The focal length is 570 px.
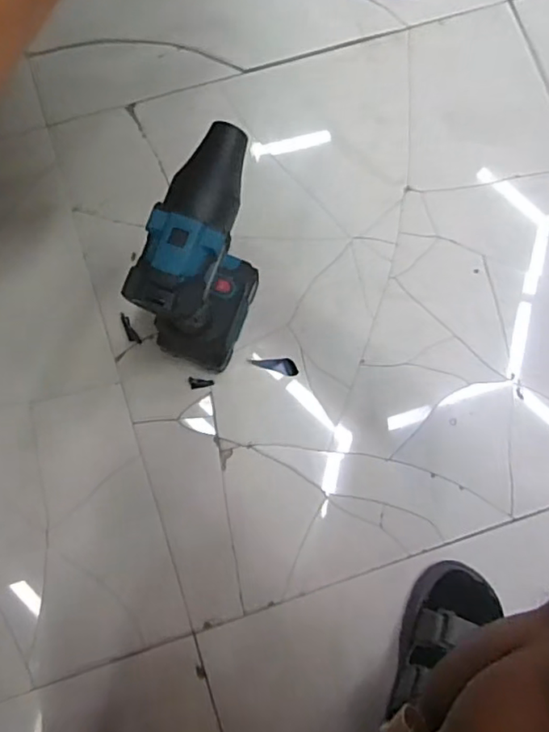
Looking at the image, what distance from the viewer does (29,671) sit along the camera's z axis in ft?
1.914

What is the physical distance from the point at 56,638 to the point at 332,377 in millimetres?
396

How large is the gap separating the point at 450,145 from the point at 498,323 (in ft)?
0.761

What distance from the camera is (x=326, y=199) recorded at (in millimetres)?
686

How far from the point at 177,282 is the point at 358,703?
0.464m

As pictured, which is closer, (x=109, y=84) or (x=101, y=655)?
(x=101, y=655)

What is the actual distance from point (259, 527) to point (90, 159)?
469mm

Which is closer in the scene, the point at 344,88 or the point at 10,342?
the point at 10,342

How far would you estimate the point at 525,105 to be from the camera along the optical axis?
71.6 centimetres

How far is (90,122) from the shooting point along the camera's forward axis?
689 millimetres

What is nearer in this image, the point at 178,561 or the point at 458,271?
the point at 178,561

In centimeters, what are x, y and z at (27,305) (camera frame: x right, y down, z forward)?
(-28.0, -6.9, 64.9)

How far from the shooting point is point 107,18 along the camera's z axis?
70.7 centimetres

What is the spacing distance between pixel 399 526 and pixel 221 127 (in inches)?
17.40

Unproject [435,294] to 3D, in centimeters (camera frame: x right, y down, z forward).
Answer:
(18.7, -8.3, 66.7)

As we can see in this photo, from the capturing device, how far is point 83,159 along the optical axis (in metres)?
0.680

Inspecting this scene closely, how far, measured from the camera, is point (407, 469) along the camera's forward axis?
25.03 inches

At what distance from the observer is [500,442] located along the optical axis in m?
0.645

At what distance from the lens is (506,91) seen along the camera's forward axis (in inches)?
28.43

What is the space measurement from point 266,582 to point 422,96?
608mm

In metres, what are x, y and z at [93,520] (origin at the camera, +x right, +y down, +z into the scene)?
(-0.195, 0.166, 0.618)
